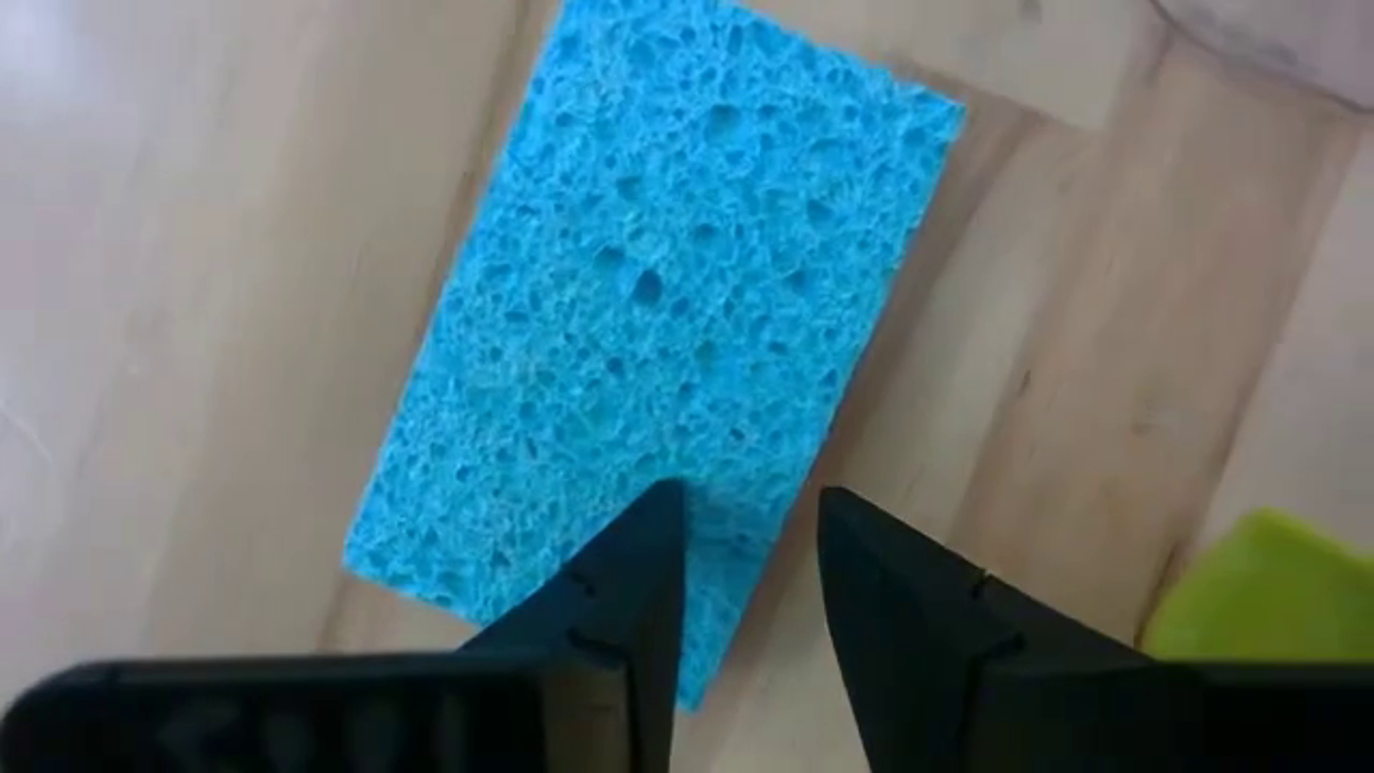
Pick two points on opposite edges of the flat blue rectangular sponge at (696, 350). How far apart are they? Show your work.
Real size ≈ 6.3 cm
Endpoints: (460, 253), (837, 408)
Size in pixels = sqrt((837 - 460)^2 + (408 - 253)^2) = 408 px
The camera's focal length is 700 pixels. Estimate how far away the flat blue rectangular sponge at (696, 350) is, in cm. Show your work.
Distance = focal length * real size / size in pixels = 700 * 6.3 / 408 = 10.8 cm
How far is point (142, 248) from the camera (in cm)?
12.0
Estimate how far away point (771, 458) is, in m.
0.108
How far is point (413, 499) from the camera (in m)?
0.109
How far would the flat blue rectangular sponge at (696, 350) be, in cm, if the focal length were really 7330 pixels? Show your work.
Distance = focal length * real size / size in pixels = 7330 * 6.3 / 408 = 113.2 cm
